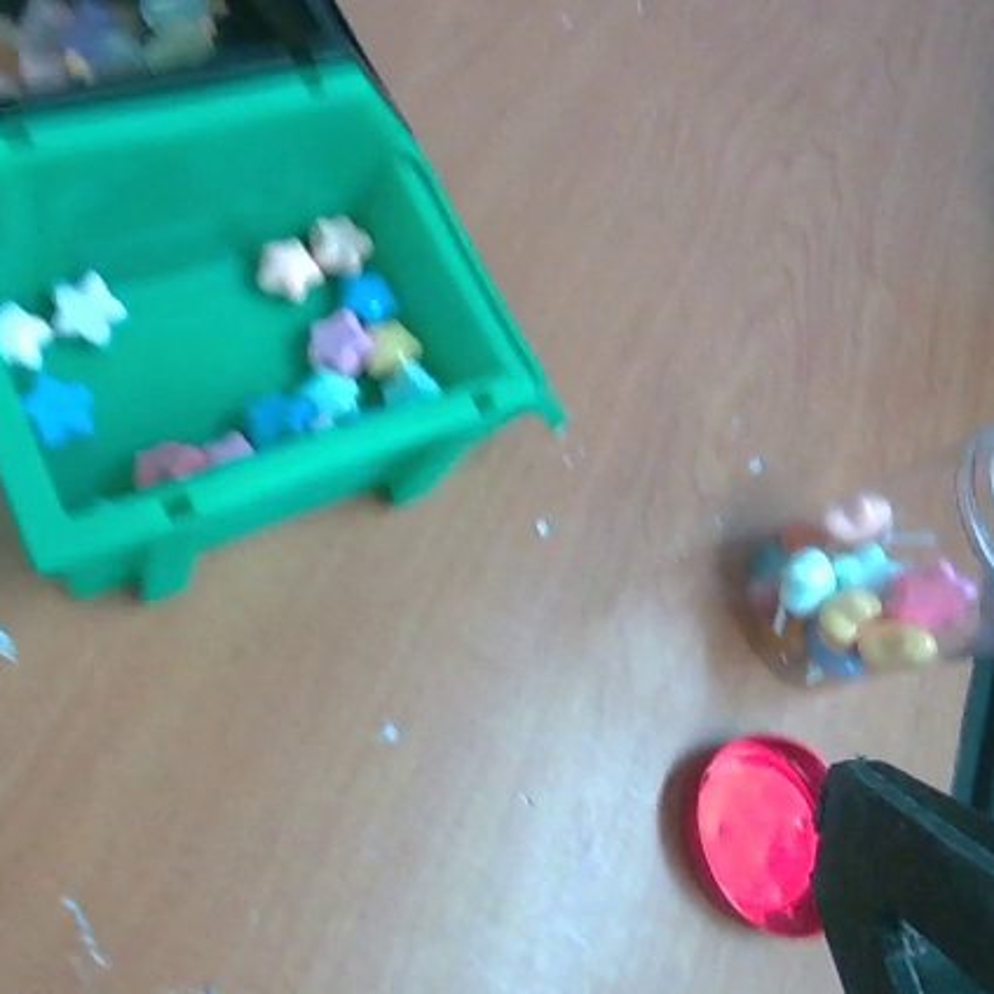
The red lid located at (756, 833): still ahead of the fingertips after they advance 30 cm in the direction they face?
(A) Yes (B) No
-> B
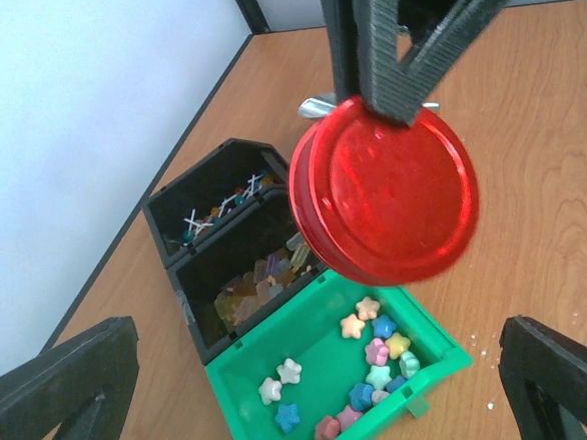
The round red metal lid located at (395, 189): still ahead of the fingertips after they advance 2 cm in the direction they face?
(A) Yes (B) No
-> A
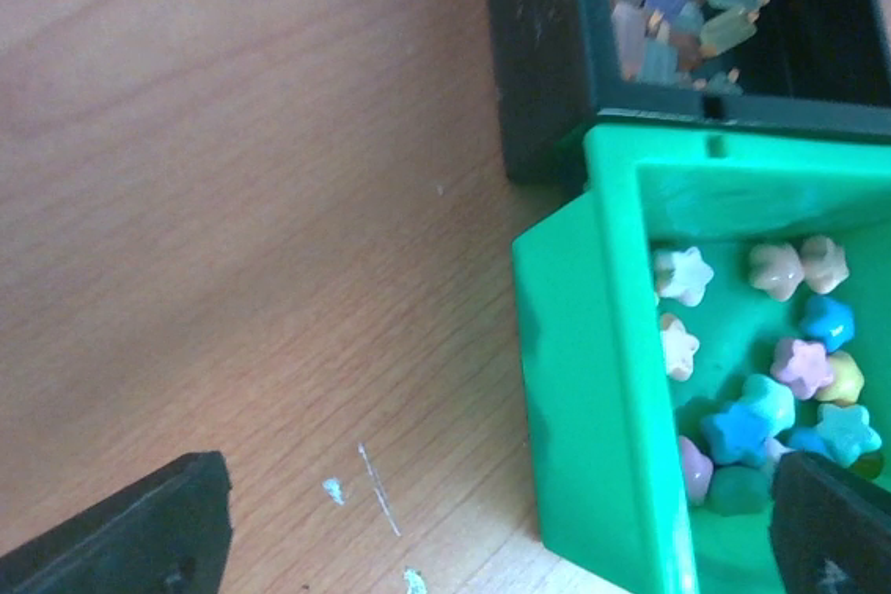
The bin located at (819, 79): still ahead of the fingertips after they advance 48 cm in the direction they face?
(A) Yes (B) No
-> B
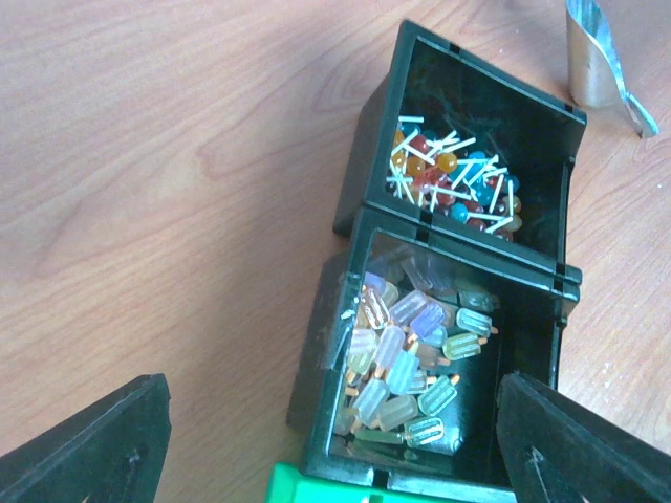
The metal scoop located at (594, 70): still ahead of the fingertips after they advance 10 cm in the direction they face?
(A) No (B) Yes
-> B
